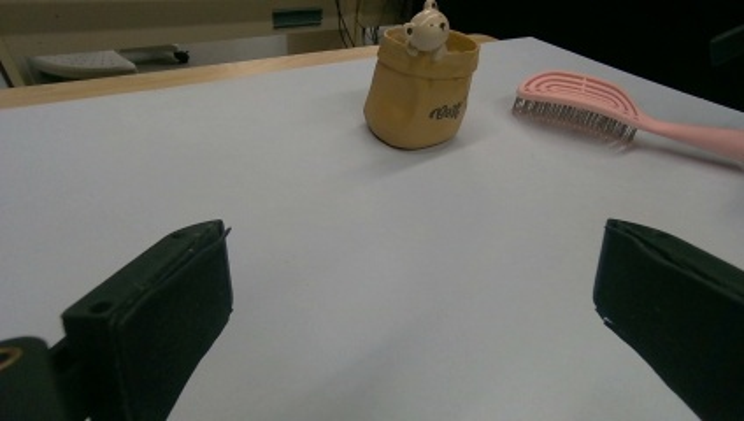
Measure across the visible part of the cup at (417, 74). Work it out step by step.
True size ≈ 7.5 cm
Endpoints: (375, 64), (469, 88)
Size in the image = sqrt((469 - 375)^2 + (88 - 64)^2) = 97 px
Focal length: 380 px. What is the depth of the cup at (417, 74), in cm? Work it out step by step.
Distance = focal length * true size / size in the image = 380 * 7.5 / 97 = 29.4 cm
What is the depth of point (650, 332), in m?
0.077
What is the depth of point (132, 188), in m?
0.236
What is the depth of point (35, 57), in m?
1.067
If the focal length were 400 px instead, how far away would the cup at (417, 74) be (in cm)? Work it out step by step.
Distance = focal length * true size / size in the image = 400 * 7.5 / 97 = 30.9 cm
